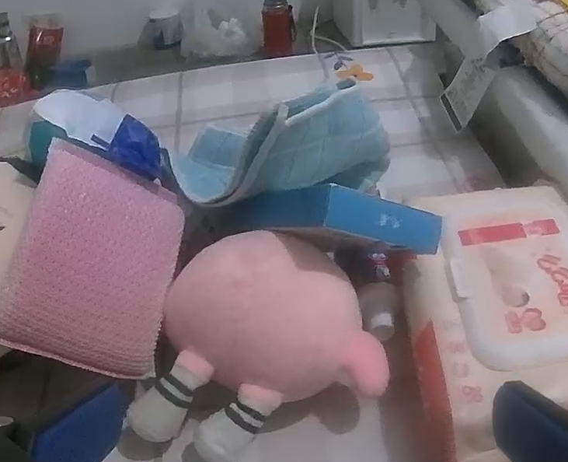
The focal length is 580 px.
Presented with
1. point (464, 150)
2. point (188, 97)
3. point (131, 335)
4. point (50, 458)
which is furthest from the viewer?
point (188, 97)

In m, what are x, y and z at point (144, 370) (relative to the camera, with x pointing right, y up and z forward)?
(-0.069, -0.068, 0.275)

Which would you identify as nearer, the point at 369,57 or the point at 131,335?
the point at 131,335

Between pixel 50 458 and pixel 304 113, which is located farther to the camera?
pixel 304 113

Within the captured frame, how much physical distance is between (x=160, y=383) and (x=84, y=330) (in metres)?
0.050

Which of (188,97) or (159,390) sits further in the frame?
(188,97)

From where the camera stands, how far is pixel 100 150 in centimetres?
31.9

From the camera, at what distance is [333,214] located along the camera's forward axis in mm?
277

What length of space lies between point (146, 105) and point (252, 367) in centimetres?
38.1

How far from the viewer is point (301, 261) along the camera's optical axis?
11.69 inches

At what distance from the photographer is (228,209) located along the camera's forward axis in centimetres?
33.2

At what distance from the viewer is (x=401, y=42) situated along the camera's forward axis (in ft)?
5.193

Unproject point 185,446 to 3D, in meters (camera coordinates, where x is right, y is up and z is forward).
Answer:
(-0.055, -0.117, 0.300)

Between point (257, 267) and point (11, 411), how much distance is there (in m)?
0.182

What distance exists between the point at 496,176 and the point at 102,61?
151.5 cm

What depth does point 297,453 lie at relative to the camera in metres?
0.292

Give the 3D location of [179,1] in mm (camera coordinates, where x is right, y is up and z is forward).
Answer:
(-324, 706, 1677)

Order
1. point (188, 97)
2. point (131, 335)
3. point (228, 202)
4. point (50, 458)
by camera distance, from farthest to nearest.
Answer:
point (188, 97) > point (228, 202) > point (131, 335) > point (50, 458)

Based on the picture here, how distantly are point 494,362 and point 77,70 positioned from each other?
5.169 feet

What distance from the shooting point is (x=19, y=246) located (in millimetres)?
262

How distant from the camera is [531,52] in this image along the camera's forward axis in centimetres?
39.4

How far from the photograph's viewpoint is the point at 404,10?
4.984 feet

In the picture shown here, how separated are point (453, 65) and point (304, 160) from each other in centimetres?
31.3
